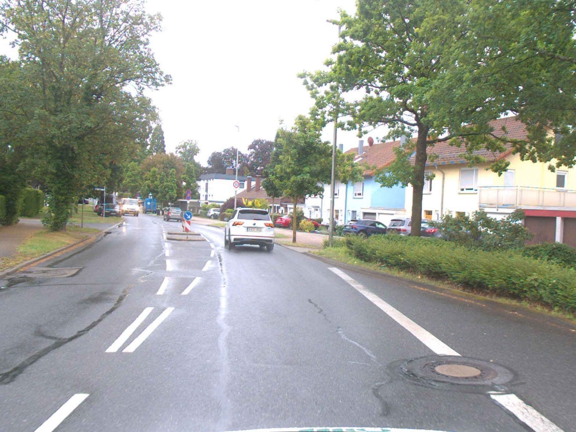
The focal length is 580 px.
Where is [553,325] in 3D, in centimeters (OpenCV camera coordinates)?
(376, 148, 809)

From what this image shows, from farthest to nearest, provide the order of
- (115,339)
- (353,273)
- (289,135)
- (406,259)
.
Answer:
(289,135) → (353,273) → (406,259) → (115,339)

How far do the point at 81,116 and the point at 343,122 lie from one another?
10980 mm

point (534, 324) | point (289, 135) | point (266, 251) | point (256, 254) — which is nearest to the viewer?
point (534, 324)

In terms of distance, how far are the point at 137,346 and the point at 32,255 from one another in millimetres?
12696

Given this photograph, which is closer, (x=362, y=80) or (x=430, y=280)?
(x=430, y=280)

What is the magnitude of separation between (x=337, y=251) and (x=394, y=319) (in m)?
11.4

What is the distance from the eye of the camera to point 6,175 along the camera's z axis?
3516 cm

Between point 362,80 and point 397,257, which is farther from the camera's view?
point 362,80

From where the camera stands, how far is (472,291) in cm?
1094

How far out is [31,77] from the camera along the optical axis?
73.9ft

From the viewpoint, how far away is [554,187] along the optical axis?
35.4m

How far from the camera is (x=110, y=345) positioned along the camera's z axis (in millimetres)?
6709

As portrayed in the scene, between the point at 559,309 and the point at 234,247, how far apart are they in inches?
594

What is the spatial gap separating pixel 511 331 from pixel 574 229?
2239 centimetres

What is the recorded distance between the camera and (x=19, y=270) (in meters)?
14.6

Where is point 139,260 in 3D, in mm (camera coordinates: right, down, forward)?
(-4523, 1281, 17931)

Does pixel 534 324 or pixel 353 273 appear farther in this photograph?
pixel 353 273

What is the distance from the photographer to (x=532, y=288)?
945 centimetres

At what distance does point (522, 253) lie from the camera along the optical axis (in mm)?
10500

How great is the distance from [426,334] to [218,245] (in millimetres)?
18854

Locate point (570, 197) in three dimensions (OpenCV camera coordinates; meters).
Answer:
(15.88, -1.01, 32.03)

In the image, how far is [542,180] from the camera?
35212 mm
